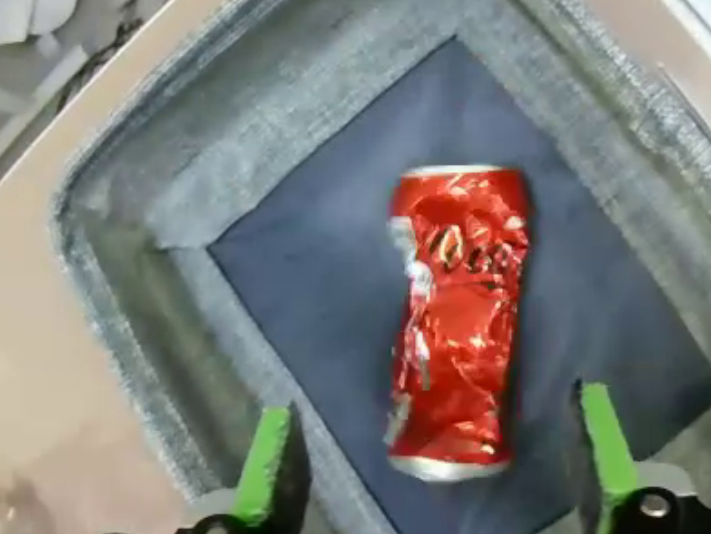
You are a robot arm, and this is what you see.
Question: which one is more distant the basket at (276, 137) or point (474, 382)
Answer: The basket at (276, 137)

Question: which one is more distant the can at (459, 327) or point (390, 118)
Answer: Point (390, 118)

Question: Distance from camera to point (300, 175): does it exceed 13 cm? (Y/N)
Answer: Y

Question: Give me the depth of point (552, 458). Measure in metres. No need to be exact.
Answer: 0.27 m

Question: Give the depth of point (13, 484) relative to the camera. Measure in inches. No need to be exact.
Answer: 15 in

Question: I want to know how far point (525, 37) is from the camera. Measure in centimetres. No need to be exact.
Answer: 27 cm

